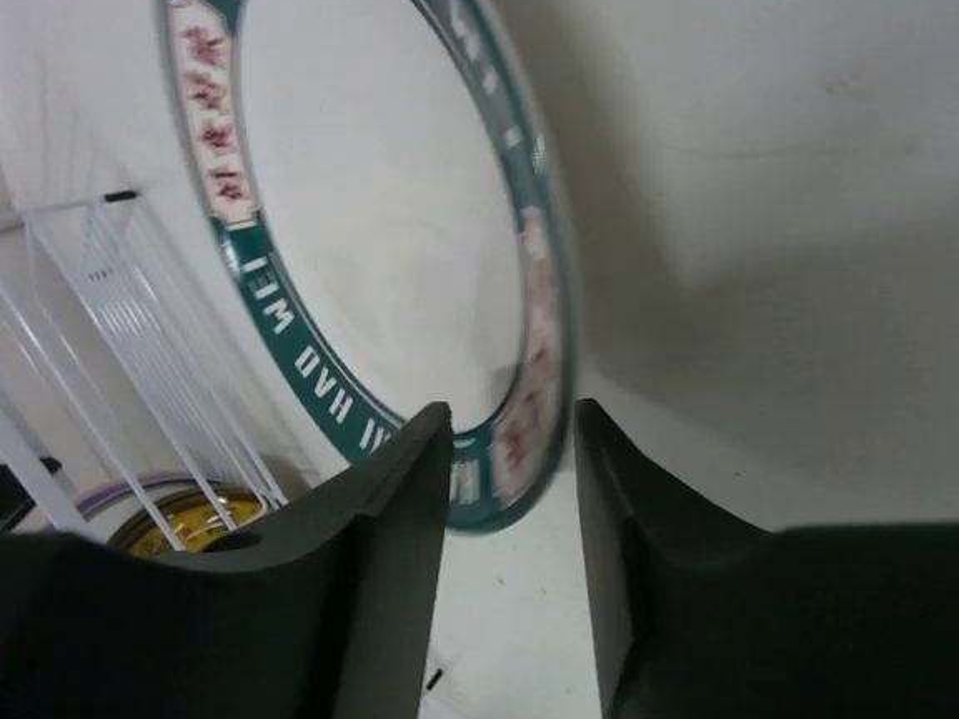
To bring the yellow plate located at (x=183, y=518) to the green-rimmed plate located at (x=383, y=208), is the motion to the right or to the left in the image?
Right
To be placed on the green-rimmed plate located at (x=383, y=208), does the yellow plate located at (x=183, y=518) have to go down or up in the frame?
Up
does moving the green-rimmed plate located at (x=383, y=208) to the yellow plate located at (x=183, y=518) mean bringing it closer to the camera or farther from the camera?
Farther
